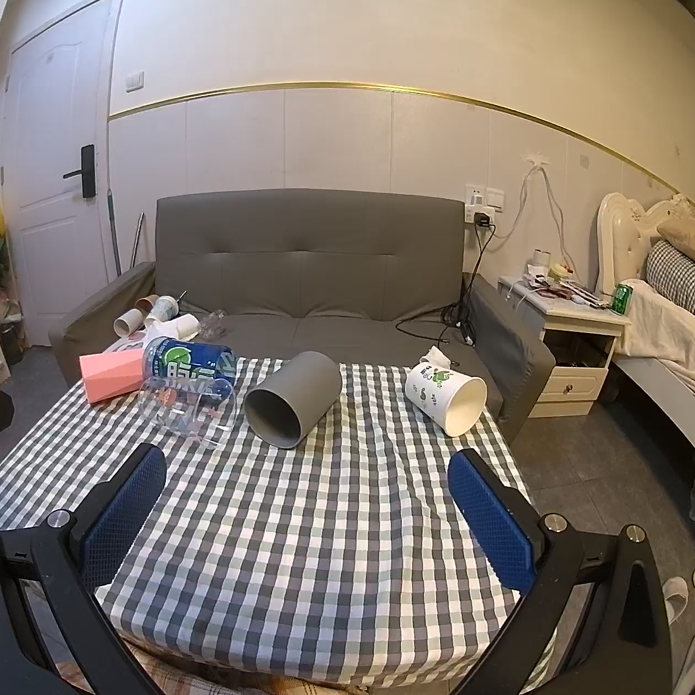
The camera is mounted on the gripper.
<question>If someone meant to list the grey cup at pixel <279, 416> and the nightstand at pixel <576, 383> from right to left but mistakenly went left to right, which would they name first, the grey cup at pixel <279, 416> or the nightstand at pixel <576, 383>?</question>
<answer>the grey cup</answer>
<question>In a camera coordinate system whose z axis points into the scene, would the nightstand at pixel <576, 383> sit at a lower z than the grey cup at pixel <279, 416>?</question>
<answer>no</answer>
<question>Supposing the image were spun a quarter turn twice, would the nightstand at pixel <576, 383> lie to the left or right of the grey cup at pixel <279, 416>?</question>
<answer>left</answer>
